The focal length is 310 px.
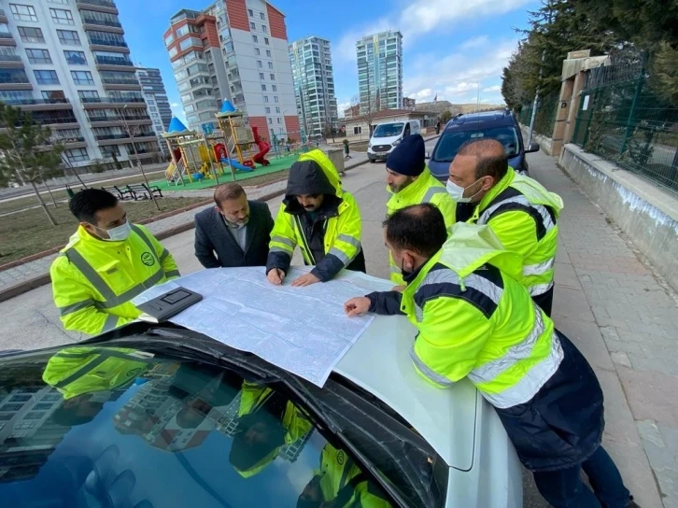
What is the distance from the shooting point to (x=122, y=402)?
3.55 ft

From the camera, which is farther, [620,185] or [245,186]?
[245,186]

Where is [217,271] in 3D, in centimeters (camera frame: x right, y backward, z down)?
(-84, -217, 12)

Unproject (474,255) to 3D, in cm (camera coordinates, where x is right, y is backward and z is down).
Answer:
(46, -106, 0)

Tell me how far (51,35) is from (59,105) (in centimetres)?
954

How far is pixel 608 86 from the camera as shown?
6535 millimetres

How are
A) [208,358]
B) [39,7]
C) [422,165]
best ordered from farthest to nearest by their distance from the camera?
[39,7] → [422,165] → [208,358]

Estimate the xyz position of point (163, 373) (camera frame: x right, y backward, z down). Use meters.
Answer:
(-0.69, -1.24, 0.47)

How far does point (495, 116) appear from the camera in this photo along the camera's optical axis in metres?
7.00

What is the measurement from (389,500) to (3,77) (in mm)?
60211

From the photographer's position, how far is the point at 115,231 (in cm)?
197

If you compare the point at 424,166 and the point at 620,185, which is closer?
the point at 424,166

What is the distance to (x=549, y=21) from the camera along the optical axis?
497 inches

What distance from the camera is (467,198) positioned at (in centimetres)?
207

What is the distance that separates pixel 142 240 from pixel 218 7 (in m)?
65.0

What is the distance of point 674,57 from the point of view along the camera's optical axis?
3.02 metres

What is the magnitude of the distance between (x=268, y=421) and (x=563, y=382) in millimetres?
1096

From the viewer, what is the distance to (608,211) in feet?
18.0

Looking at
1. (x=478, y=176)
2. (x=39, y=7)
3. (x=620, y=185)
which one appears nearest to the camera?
(x=478, y=176)

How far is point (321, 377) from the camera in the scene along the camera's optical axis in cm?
110

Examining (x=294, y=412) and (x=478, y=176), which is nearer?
(x=294, y=412)

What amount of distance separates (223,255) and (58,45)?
61517 mm

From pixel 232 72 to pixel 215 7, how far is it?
10.3 metres
